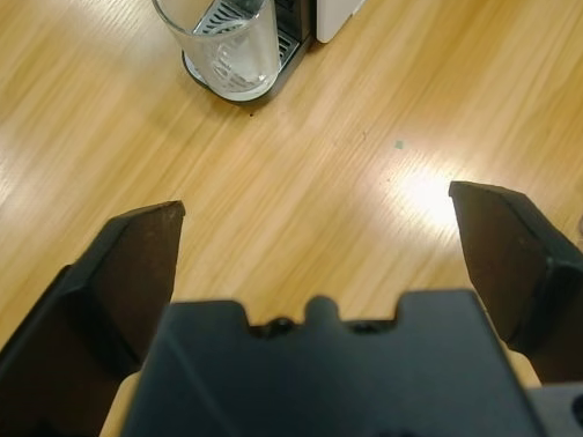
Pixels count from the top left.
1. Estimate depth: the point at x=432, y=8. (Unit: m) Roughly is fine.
0.32 meters
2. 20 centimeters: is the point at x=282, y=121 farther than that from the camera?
Yes
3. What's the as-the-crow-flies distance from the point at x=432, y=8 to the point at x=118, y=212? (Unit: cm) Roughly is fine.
34 centimeters
